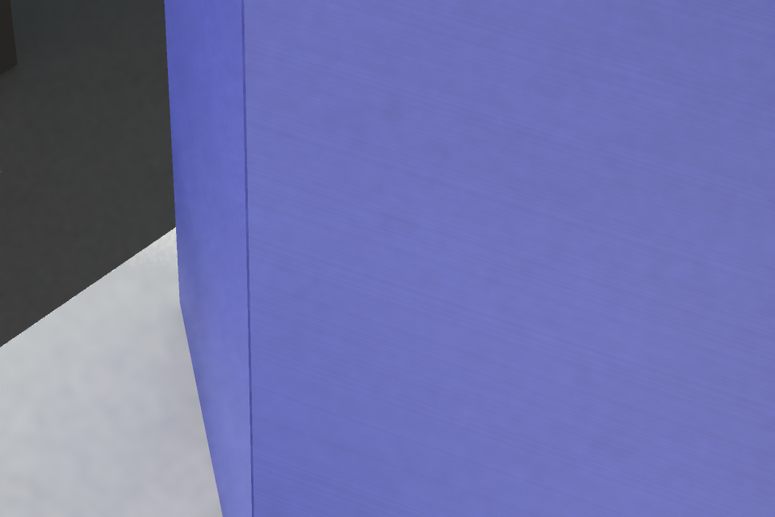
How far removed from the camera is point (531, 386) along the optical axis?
815 mm

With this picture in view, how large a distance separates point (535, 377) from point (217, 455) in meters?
0.33

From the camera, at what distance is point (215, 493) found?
44.35 inches

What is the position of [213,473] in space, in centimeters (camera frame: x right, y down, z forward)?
(-9.1, 11.2, 113.6)

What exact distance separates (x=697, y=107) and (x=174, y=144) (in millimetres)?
476

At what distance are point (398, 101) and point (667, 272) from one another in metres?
0.11

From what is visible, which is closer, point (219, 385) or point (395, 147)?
point (395, 147)

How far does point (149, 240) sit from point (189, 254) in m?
1.15

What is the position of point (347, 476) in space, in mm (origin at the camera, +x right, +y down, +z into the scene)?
(-16, 89, 896)

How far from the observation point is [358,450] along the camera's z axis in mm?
882

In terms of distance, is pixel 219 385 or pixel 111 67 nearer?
pixel 219 385

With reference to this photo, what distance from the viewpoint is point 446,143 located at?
754 mm

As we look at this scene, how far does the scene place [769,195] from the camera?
0.71 metres

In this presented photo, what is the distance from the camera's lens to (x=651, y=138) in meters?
0.71

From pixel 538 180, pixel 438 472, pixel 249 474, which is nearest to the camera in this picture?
pixel 538 180

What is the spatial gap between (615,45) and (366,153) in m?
0.12

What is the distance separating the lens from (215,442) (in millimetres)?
1105

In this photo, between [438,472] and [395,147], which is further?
[438,472]

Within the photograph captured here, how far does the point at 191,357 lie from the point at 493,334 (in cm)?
41.2

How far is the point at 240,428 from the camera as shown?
37.80 inches

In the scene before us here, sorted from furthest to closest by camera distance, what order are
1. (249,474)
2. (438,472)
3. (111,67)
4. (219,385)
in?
(111,67)
(219,385)
(249,474)
(438,472)

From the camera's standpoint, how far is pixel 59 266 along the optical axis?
2231 mm

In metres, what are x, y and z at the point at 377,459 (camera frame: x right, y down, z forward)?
(-0.004, 0.081, 0.881)
